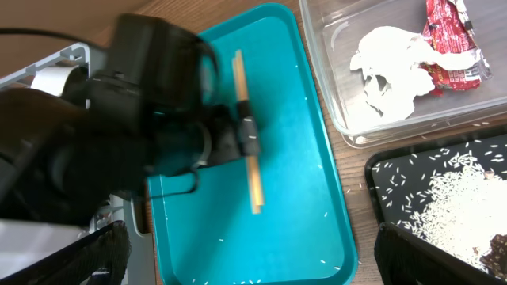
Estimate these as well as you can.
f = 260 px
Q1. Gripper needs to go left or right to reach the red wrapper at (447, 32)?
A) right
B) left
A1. A

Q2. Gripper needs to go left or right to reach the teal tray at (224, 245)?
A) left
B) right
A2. A

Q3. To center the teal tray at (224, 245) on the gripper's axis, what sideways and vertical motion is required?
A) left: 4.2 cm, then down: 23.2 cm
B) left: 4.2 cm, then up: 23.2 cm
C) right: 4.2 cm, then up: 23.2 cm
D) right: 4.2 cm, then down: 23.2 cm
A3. A

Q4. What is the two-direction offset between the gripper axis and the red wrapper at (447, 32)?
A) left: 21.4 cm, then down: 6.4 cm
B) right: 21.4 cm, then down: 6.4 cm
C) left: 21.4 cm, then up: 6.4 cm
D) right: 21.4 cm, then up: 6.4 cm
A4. D

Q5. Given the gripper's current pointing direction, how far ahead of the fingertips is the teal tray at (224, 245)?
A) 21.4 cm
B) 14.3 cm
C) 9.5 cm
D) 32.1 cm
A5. A

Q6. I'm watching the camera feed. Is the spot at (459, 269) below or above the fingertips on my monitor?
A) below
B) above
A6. A

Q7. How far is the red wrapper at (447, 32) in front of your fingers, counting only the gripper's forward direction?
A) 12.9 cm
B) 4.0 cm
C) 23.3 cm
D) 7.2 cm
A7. C

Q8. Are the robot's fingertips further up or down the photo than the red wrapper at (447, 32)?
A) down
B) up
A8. A

